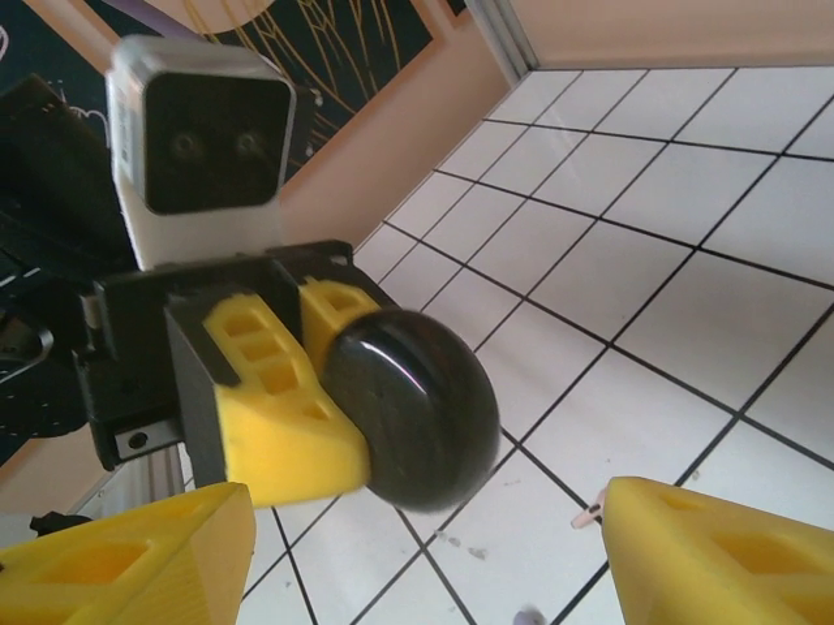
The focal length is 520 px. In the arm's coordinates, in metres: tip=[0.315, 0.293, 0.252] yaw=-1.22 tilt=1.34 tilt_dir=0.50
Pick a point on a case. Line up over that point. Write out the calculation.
Case: pixel (416, 406)
Spot straight below the gripper: below the picture
Error right in the picture ≈ 0.000 m
Error up in the picture ≈ 0.019 m
Picture right, in the arm's axes = (cos(yaw), sin(yaw)) = (cos(-1.22), sin(-1.22)) = (0.344, -0.939)
Picture up, in the arm's axes = (-sin(yaw), cos(yaw)) = (0.939, 0.344)
Move = error right × picture right + error up × picture up = 0.000 × (0.344, -0.939) + 0.019 × (0.939, 0.344) = (0.018, 0.007) m
Target = tip + move = (0.315, 0.293) + (0.018, 0.007) = (0.333, 0.300) m
Length of the move = √(0.018² + 0.007²) = 0.019 m
Already lined up (within 0.02 m)? 0.019 < 0.02, so yes
